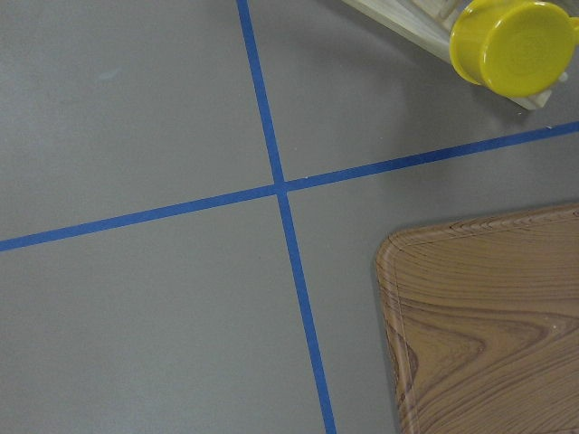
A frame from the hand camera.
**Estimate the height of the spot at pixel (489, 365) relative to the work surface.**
0.7 inches

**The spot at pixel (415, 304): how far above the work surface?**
0.6 inches

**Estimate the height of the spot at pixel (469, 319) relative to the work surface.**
0.6 inches

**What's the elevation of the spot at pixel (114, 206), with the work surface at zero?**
0.0 inches

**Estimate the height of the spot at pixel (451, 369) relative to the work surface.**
0.6 inches

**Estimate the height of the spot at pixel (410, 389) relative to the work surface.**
0.6 inches

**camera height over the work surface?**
16.0 inches

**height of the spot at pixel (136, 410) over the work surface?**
0.0 inches

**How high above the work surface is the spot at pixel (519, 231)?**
0.6 inches

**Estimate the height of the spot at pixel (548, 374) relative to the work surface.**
0.7 inches

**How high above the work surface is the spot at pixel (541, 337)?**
0.7 inches

